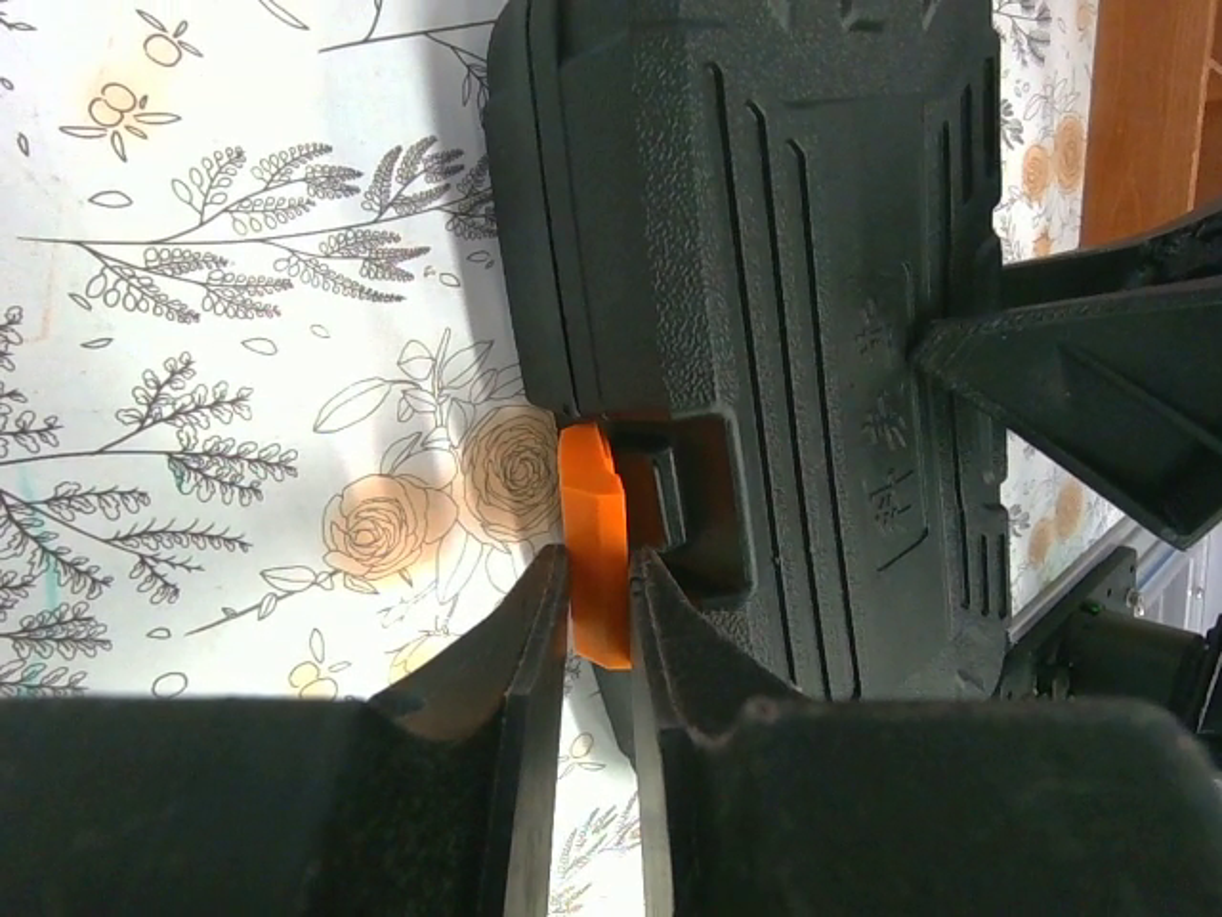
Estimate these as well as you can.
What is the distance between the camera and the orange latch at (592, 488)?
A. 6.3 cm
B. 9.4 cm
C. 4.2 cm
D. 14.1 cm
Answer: D. 14.1 cm
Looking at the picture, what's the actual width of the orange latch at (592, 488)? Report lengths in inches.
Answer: 0.4 in
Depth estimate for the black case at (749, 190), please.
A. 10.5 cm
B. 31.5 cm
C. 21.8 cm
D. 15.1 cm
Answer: D. 15.1 cm
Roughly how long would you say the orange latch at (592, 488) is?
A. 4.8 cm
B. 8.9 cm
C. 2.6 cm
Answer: A. 4.8 cm
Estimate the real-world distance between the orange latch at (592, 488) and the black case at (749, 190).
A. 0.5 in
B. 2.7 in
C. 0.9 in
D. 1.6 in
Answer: B. 2.7 in
